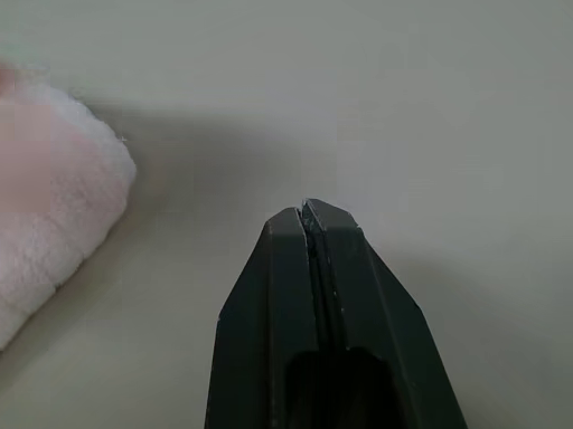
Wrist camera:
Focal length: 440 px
distance camera the surface at 402,339
A rough figure will do. Tell me briefly. Answer: Somewhere near 0.06 m.
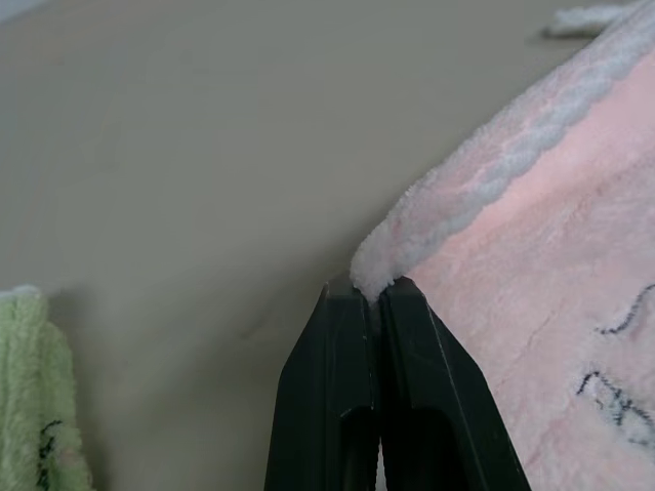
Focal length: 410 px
distance camera the surface at 335,334
A rough figure will do. Tell me briefly. Answer: Somewhere near 0.07 m.
